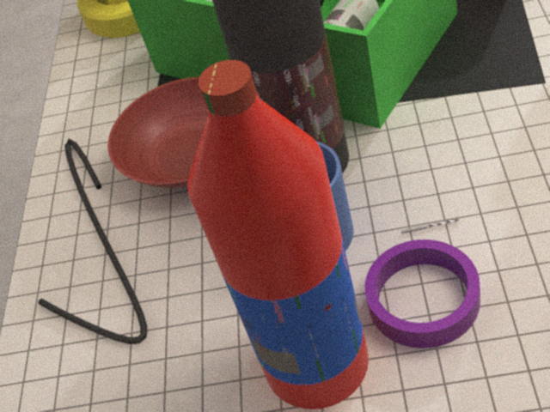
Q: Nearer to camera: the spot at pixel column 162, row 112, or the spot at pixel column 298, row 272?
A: the spot at pixel column 298, row 272
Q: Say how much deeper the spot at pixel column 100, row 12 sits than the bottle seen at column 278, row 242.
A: 0.538 m
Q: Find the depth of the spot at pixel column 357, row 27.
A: 0.913 m
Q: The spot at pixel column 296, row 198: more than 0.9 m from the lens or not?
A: no
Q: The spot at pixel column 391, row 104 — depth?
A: 0.861 m
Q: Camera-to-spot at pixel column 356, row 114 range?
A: 0.857 m
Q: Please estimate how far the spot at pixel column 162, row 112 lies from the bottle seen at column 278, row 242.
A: 0.446 m
